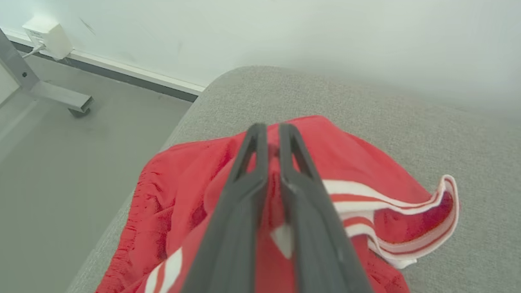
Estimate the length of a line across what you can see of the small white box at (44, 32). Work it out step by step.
True size ≈ 11.2 cm
Endpoints: (36, 16), (59, 59)
Apparent size = √((59 − 36)² + (59 − 16)²) = 49 px
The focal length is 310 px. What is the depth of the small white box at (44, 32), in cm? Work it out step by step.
Distance = focal length × true size ÷ apparent size = 310 × 11.2 ÷ 49 = 70.9 cm
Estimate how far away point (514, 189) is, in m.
0.314
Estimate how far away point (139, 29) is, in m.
0.648
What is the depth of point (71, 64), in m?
0.840
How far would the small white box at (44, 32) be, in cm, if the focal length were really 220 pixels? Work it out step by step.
Distance = focal length × true size ÷ apparent size = 220 × 11.2 ÷ 49 = 50.3 cm
